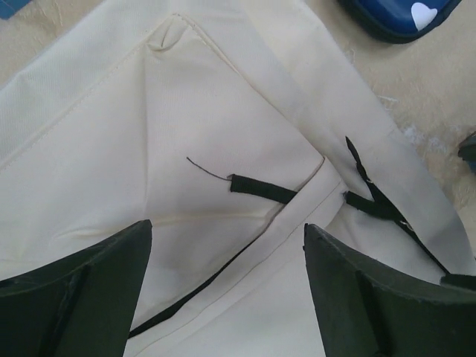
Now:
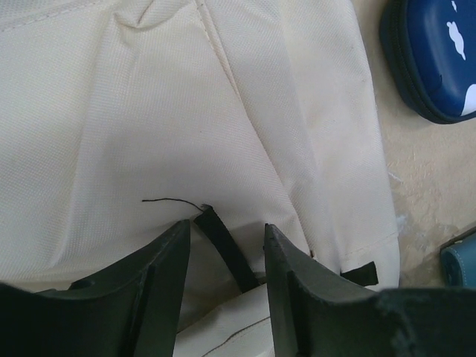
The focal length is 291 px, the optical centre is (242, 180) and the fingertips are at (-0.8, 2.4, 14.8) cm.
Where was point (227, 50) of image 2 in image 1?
[218, 45]
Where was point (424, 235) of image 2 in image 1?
[437, 140]
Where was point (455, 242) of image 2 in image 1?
[471, 136]
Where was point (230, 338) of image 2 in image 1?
[288, 234]
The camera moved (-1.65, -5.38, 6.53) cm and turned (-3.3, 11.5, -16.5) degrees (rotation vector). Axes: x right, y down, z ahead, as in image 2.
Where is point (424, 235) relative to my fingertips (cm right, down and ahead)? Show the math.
Same point in image 1: (437, 140)
Lens distortion: small
Corrected for the turn = (437, 140) rotated by (3.3, -11.5, 16.5) degrees = (368, 172)
Parallax in y = 172 - 235 = -63 px
Pixels from centre = 172 - 180 = -8 px
Depth = (focal length · move down - pixels from centre · move ahead) / parallax = (291 · (-5.38) - (-8) · 6.53) / (-63) = (-1565.58 - (-52.24)) / (-63) = -1513.34 / (-63) = 24.0 cm
Right of the camera = (x - centre x) · depth / focal length = (424 - 242) · 24.0 / 291 = 15.0 cm
Down from the camera = (y - centre y) · depth / focal length = (235 - 180) · 24.0 / 291 = 4.5 cm
From the fingertips = (right, down, depth) - fingertips = (15.0, 4.5, 24.0) - (-0.8, 2.4, 14.8) = (15.8, 2.1, 9.2) cm
Between the fingers? no
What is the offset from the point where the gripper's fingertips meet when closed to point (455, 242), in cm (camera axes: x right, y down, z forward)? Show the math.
Same point in image 1: (471, 136)
Lens distortion: small
Corrected for the turn = (471, 136) rotated by (3.3, -11.5, 16.5) degrees = (394, 177)
Parallax in y = 177 - 242 = -65 px
Pixels from centre = 177 - 180 = -3 px
Depth = (focal length · move down - pixels from centre · move ahead) / parallax = (291 · (-5.38) - (-3) · 6.53) / (-65) = (-1565.58 - (-19.59)) / (-65) = -1545.99 / (-65) = 23.8 cm
Right of the camera ≈ 17.7 cm
Down from the camera ≈ 5.1 cm
From the fingertips = (right, down, depth) - fingertips = (17.7, 5.1, 23.8) - (-0.8, 2.4, 14.8) = (18.5, 2.7, 9.0) cm
Between the fingers? no
